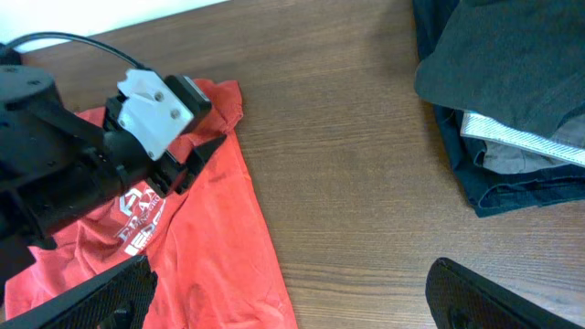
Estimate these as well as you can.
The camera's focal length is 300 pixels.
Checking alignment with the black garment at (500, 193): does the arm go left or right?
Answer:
right
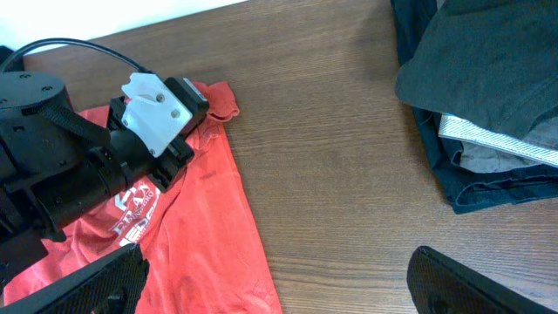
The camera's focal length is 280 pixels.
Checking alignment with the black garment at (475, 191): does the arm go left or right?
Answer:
right
